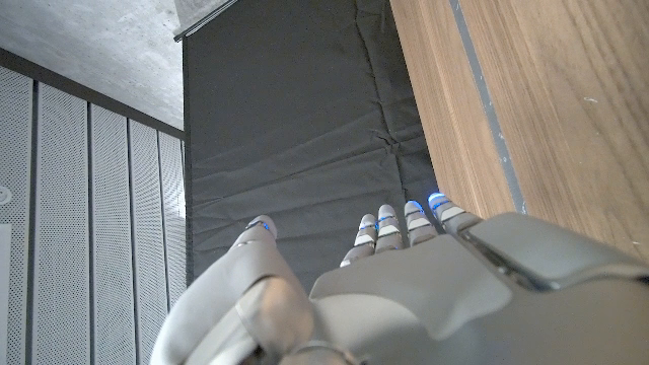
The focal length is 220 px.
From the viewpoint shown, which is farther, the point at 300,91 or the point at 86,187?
the point at 86,187

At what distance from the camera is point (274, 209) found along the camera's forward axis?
74.8 centimetres

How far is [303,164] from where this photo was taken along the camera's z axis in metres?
0.72

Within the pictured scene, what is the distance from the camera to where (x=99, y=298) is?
3.836ft

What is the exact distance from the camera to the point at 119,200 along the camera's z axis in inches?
52.65

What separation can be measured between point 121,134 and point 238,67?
1.09 meters

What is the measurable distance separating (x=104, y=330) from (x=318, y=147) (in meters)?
1.44

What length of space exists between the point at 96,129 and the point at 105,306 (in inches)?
35.71

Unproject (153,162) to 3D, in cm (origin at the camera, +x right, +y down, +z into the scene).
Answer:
(-121.3, -20.1, 158.5)

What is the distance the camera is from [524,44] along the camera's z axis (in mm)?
179

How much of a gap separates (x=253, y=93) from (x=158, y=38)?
2.219 ft

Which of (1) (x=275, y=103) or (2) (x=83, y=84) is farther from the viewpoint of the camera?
(2) (x=83, y=84)

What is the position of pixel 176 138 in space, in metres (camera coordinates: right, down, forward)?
(-1.193, -0.409, 1.804)

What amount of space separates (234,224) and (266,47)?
24.19 inches

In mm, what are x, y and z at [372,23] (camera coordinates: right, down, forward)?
(142, -472, 679)

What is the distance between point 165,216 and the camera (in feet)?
5.22

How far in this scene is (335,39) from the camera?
725mm

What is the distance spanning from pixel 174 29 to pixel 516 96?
4.513 feet

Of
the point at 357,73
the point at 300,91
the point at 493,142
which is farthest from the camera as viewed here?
the point at 300,91

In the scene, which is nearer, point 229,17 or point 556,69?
point 556,69

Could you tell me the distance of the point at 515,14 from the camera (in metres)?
0.18

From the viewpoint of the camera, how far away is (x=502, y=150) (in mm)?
237

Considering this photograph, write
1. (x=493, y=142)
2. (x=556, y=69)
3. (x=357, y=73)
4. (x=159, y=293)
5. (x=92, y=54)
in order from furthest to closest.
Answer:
(x=159, y=293)
(x=92, y=54)
(x=357, y=73)
(x=493, y=142)
(x=556, y=69)
